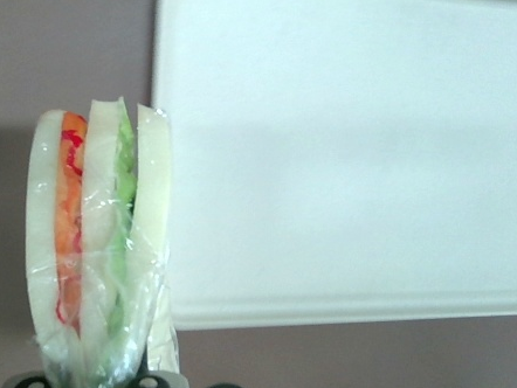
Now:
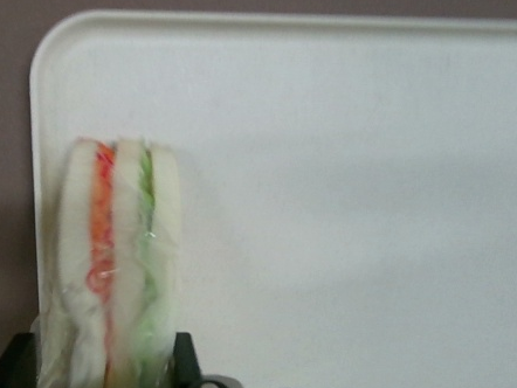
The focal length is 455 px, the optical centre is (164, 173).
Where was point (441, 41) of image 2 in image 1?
[454, 2]
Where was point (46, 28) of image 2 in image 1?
out of view
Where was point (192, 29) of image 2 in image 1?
out of view
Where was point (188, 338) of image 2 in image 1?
on the gripper
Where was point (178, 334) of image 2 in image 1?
on the gripper
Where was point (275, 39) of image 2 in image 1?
out of view
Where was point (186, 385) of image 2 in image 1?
on the gripper
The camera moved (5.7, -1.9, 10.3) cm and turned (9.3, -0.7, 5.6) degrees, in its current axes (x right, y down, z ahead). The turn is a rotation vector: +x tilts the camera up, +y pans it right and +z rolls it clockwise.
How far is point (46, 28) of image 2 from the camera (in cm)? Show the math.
In image 1: out of view, so can't triangulate
Estimated depth: about 22.9 cm
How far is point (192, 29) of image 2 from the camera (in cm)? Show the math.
In image 1: out of view, so can't triangulate
Estimated depth: about 24.2 cm
